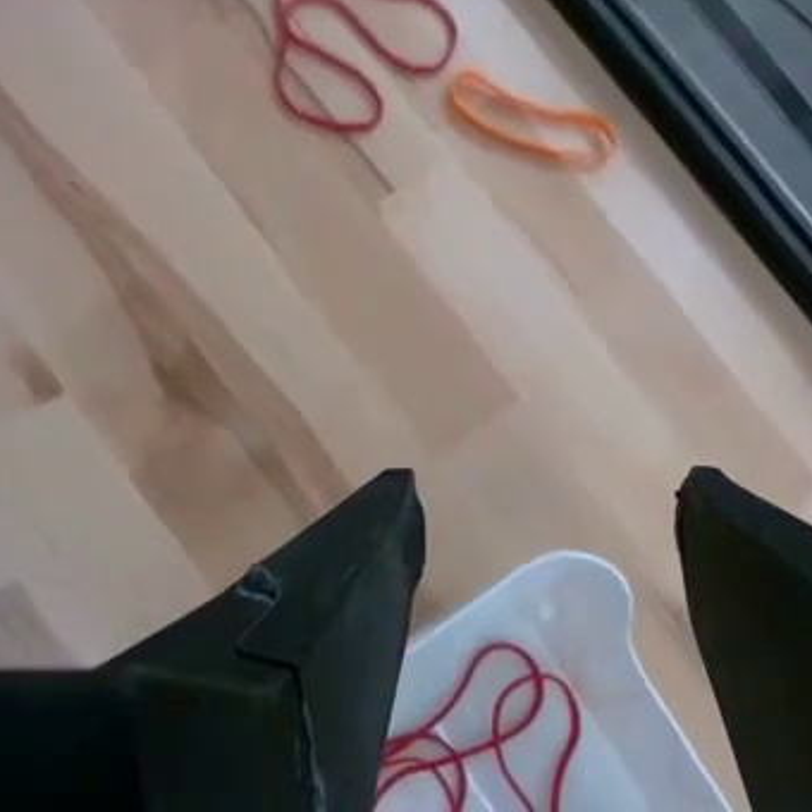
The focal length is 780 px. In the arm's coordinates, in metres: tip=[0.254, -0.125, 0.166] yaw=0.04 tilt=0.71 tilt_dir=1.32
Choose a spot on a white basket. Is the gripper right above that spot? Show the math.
White basket: pixel (550, 610)
Going straight down, the gripper lands at: (393, 581)
Gap right in the picture ≈ 0.058 m
Gap up in the picture ≈ -0.009 m
Picture right, in the arm's axes = (cos(yaw), sin(yaw)) = (cos(0.04), sin(0.04)) = (0.999, 0.040)
Picture up, in the arm's axes = (-sin(yaw), cos(yaw)) = (-0.040, 0.999)
Move = gap right · picture right + gap up · picture up = 0.058 · (0.999, 0.040) + (-0.009) · (-0.040, 0.999) = (0.058, -0.007) m
New position = tip + move = (0.254, -0.125) + (0.058, -0.007) = (0.312, -0.132) m
Distance to move = √(0.058² + (-0.007)²) = 0.058 m
Lined up (within 0.02 m)? 0.058 ≥ 0.02, so no
